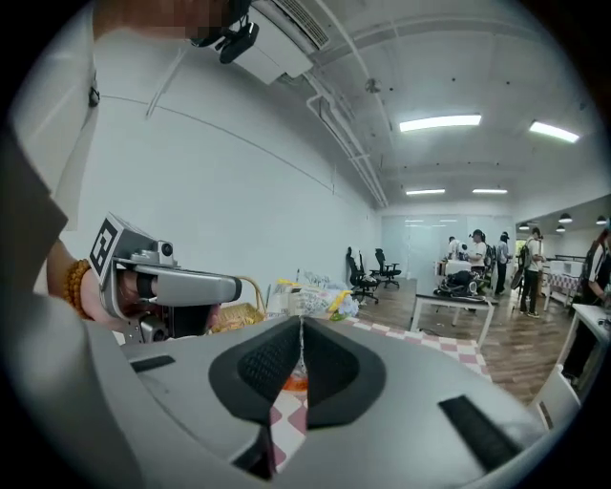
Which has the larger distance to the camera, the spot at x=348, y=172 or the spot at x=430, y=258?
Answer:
the spot at x=430, y=258
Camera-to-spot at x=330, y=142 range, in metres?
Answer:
approximately 2.29 meters
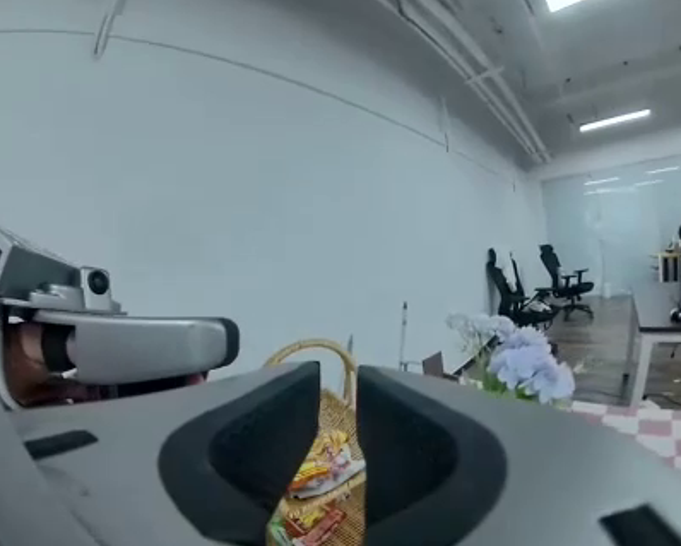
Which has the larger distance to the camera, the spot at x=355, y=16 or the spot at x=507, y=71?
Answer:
the spot at x=507, y=71
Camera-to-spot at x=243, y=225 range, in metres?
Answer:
approximately 1.02 meters
